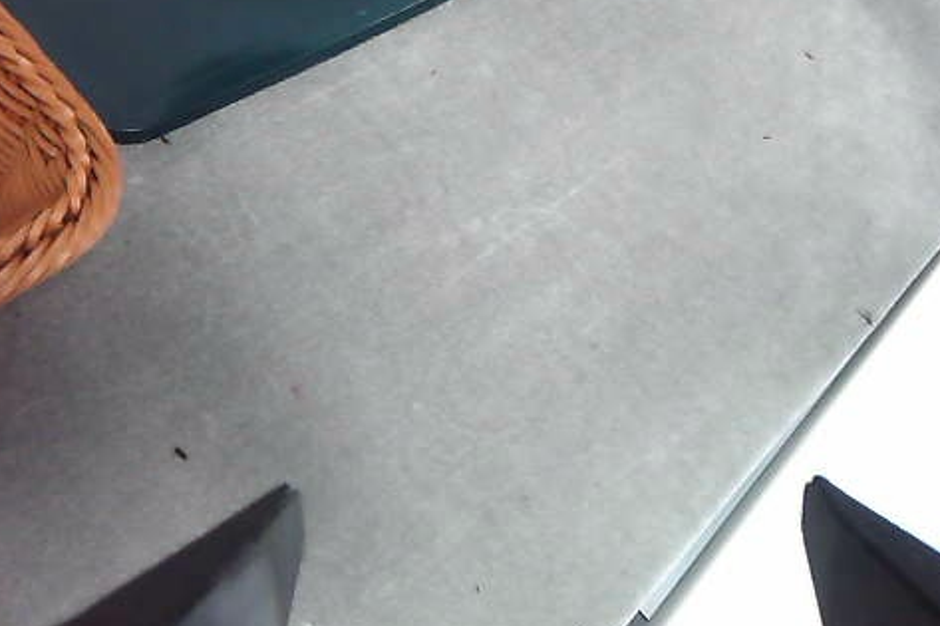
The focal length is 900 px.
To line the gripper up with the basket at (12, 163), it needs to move 6.8 inches to the left.
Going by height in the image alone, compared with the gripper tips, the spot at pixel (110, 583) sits lower.
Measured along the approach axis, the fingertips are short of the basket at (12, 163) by 7.0 inches.
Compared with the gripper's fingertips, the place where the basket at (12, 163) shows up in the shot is higher.
